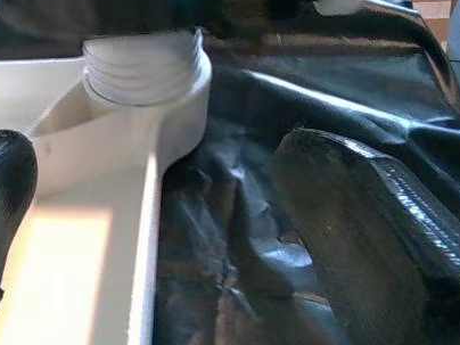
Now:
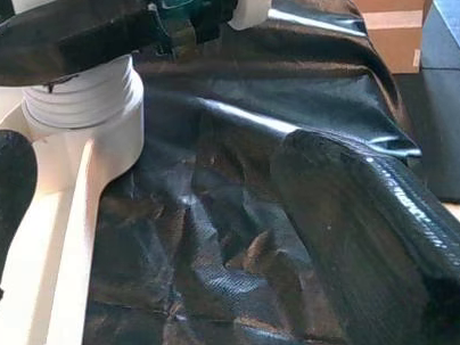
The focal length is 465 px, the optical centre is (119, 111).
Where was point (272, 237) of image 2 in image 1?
hidden
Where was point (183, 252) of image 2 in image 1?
[235, 225]
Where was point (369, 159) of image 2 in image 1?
on the gripper
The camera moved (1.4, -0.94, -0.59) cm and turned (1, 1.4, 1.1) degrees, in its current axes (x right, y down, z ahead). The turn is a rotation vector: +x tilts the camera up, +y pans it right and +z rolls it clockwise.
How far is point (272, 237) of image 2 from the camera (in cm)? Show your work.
In image 1: hidden, so can't triangulate
Depth ~ 16.9 cm
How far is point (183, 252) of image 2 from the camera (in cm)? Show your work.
In image 1: (235, 225)
Lens distortion: small
Corrected for the turn = (235, 225) rotated by (-1, -1.4, -1.1) degrees = (226, 231)
Parallax in x = 226 - 183 = 43 px
Pixels from centre = 226 - 119 = 107 px
Depth = (focal length * move right - pixels from centre * move ahead) / parallax = (465 * 1.4 - 107 * (-0.59)) / 43 = (651 - (-63.13)) / 43 = 714.13 / 43 = 16.6 cm
